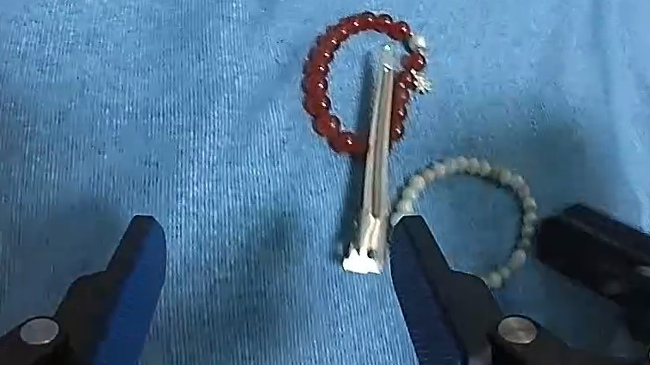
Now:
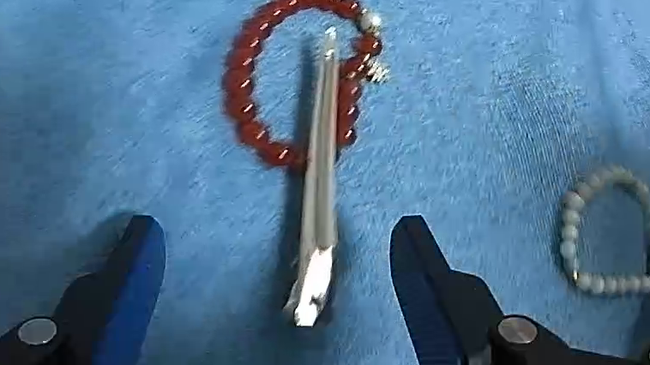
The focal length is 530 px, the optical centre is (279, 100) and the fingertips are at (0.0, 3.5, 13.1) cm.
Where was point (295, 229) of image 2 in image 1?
[356, 202]
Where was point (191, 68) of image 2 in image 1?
[278, 72]
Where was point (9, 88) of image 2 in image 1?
[131, 79]
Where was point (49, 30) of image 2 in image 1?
[162, 35]
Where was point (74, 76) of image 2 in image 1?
[185, 71]
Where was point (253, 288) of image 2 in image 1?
[318, 246]
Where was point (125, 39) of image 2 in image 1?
[226, 45]
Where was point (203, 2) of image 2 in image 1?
[286, 20]
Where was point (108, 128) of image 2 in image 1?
[215, 113]
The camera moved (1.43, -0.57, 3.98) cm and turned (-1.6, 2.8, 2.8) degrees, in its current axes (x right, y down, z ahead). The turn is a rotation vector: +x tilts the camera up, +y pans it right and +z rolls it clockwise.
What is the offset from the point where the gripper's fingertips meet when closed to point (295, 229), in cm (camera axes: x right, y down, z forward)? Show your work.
In image 1: (356, 202)
Lens distortion: small
Without the rotation = (356, 202) rotated by (1.6, -2.8, -2.8) degrees = (334, 183)
Disparity in y = 183 - 229 = -46 px
Pixels from centre = 183 - 100 = 83 px
Depth = (focal length * move down - pixels from centre * move ahead) / disparity = (530 * (-0.57) - 83 * 3.98) / (-46) = (-302.1 - 330.34) / (-46) = -632.44 / (-46) = 13.7 cm
Right of the camera = (x - centre x) * depth / focal length = (295 - 279) * 13.7 / 530 = 0.4 cm
Down from the camera = (y - centre y) * depth / focal length = (229 - 100) * 13.7 / 530 = 3.3 cm
From the fingertips = (right, down, depth) - fingertips = (0.4, 3.3, 13.7) - (0.0, 3.5, 13.1) = (0.4, -0.2, 0.6) cm
Between the fingers? maybe
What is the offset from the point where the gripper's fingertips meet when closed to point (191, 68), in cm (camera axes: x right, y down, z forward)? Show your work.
In image 1: (278, 72)
Lens distortion: small
Without the rotation = (278, 72) rotated by (1.6, -2.8, -2.8) degrees = (250, 58)
Disparity in x = 250 - 191 = 59 px
Pixels from centre = 250 - 279 = -29 px
Depth = (focal length * move right - pixels from centre * move ahead) / disparity = (530 * 1.43 - (-29) * 3.98) / 59 = (757.9 - (-115.42)) / 59 = 873.32 / 59 = 14.8 cm
Right of the camera = (x - centre x) * depth / focal length = (191 - 279) * 14.8 / 530 = -2.5 cm
Down from the camera = (y - centre y) * depth / focal length = (68 - 100) * 14.8 / 530 = -0.9 cm
From the fingertips = (right, down, depth) - fingertips = (-2.5, -0.9, 14.8) - (0.0, 3.5, 13.1) = (-2.5, -4.4, 1.7) cm
Between the fingers? no
